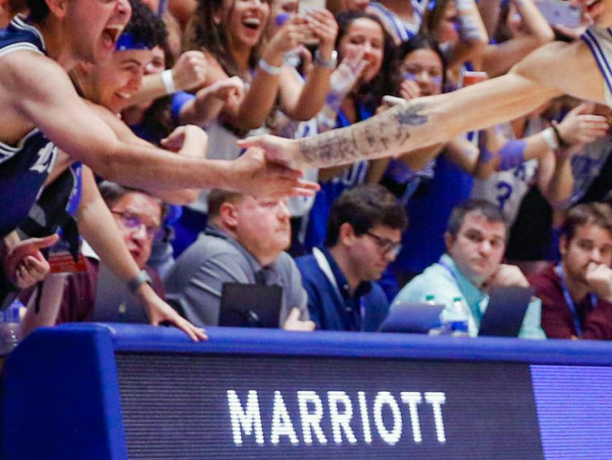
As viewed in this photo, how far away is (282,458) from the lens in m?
5.78

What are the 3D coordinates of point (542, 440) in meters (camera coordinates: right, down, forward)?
(0.79, 0.70, 6.56)

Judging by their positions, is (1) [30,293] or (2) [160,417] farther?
(1) [30,293]

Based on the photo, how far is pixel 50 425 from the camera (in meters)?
5.47

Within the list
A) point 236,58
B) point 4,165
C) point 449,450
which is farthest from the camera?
point 236,58

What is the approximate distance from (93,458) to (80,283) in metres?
1.31

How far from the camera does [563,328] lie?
833 cm

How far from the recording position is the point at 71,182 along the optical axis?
19.9 feet

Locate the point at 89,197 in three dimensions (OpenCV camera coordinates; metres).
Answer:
(-0.66, -0.10, 6.10)

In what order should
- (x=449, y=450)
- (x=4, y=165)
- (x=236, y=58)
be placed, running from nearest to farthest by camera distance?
1. (x=4, y=165)
2. (x=449, y=450)
3. (x=236, y=58)

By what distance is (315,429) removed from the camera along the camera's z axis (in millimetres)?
5872

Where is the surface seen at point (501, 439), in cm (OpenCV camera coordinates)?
(64, 68, 642)

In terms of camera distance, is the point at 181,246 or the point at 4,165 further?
the point at 181,246

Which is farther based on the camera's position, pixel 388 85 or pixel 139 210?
pixel 388 85

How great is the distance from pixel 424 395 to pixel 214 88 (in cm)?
162

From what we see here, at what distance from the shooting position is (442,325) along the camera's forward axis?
6824 mm

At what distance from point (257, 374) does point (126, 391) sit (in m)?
0.50

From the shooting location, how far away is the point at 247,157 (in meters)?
5.37

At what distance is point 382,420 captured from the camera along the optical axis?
6064 mm

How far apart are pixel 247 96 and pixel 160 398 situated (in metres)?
2.59

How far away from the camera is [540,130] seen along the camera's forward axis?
10.2 meters

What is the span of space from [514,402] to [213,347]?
128 centimetres

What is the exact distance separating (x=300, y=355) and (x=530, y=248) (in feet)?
11.8
